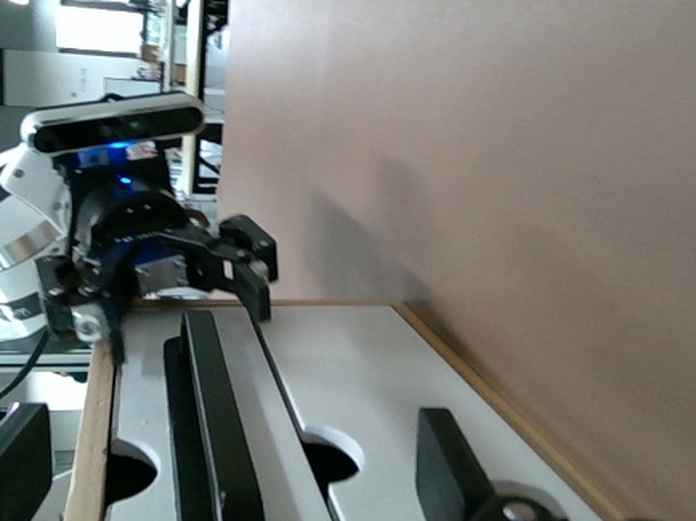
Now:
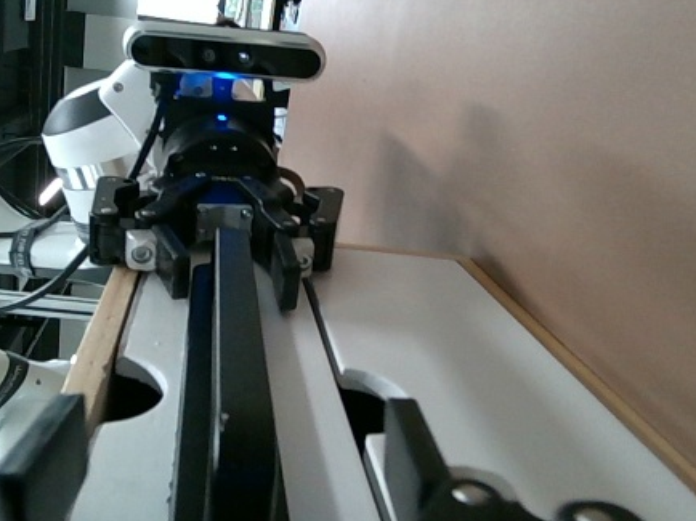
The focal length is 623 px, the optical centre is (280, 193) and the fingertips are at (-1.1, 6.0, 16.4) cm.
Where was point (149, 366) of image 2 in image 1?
[141, 444]
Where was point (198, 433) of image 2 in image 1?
[195, 502]
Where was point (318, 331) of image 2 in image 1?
[277, 390]
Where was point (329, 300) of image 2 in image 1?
[280, 358]
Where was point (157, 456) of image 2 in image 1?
out of view
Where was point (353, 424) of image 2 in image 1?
[316, 474]
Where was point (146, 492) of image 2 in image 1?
out of view
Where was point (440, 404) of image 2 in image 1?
[387, 448]
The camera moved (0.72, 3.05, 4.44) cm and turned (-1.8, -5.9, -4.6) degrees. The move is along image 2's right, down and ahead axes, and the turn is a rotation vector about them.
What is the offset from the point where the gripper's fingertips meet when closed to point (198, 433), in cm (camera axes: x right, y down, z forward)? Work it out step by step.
Same point in image 1: (195, 502)
Lens distortion: small
Corrected for the turn = (195, 502) rotated by (1.8, 5.9, 4.6) degrees = (237, 470)
Shift in x = 237 - 198 = 39 px
Pixels from centre = 237 - 280 = -43 px
Depth = (focal length * move right - pixels from centre * move ahead) / shift = (623 * 0.72 - (-43) * 4.44) / 39 = (448.56 - (-190.92)) / 39 = 639.48 / 39 = 16.4 cm
Right of the camera = (x - centre x) * depth / focal length = (198 - 280) * 16.4 / 623 = -2.2 cm
Down from the camera = (y - centre y) * depth / focal length = (433 - 193) * 16.4 / 623 = 6.3 cm
Offset = (right, down, depth) - fingertips = (-2.2, 6.3, 16.4) - (-1.1, 6.0, 16.4) = (-1.1, 0.3, 0.0) cm
If I closed now, would that point be between the fingertips? yes
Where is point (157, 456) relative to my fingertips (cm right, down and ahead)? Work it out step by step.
Same point in image 1: out of view, so can't triangulate
Depth ≈ 16.8 cm
Right of the camera = (x - centre x) * depth / focal length = (157 - 280) * 16.8 / 623 = -3.3 cm
Down from the camera = (y - centre y) * depth / focal length = (456 - 193) * 16.8 / 623 = 7.1 cm
Offset = (right, down, depth) - fingertips = (-3.3, 7.1, 16.8) - (-1.1, 6.0, 16.4) = (-2.2, 1.1, 0.4) cm
If I closed now, would that point be between the fingertips? maybe
